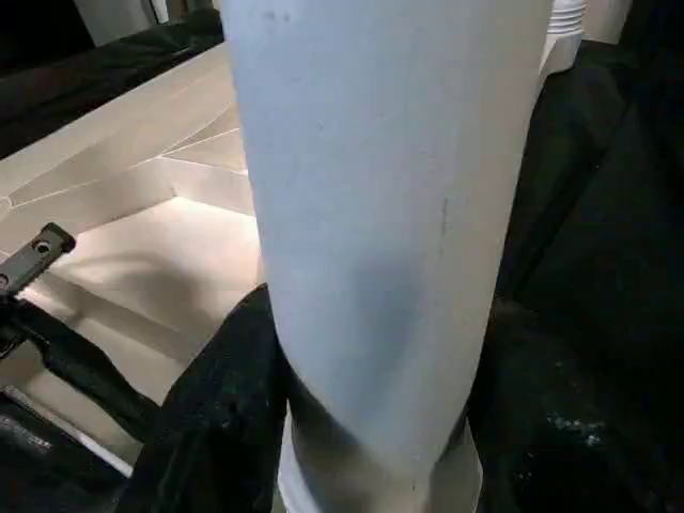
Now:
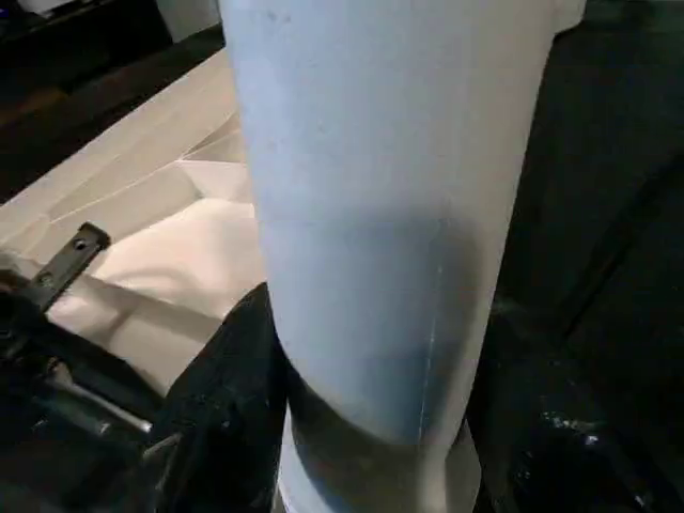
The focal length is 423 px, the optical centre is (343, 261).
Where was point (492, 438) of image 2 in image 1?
on the gripper
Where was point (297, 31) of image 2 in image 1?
moved
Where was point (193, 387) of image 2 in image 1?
on the gripper
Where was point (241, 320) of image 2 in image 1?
on the gripper
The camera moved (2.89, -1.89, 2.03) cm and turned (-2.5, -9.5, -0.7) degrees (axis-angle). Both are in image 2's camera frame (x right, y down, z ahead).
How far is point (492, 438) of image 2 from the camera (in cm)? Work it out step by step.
In image 1: it moves with the camera, so can't triangulate
Estimated depth ≈ 7.0 cm
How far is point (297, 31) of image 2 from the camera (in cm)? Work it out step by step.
In image 1: it moved, so can't triangulate
Estimated depth ≈ 4.5 cm
